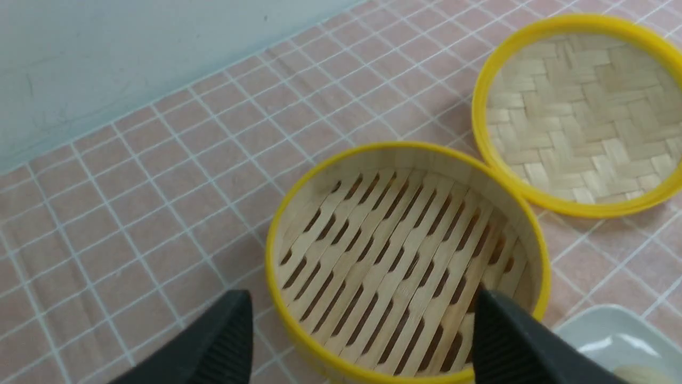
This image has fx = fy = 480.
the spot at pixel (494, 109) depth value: 50.3 centimeters.
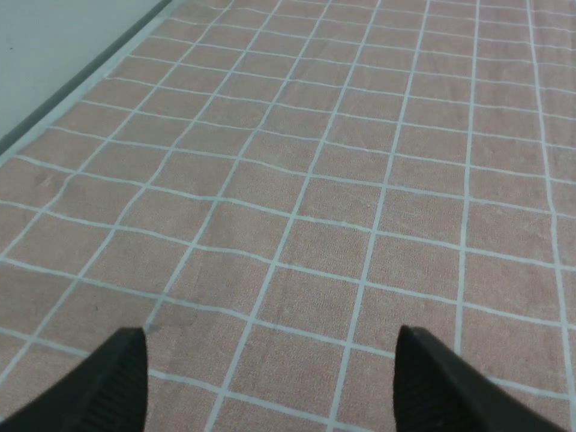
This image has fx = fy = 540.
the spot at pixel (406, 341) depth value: 11.0 centimeters.
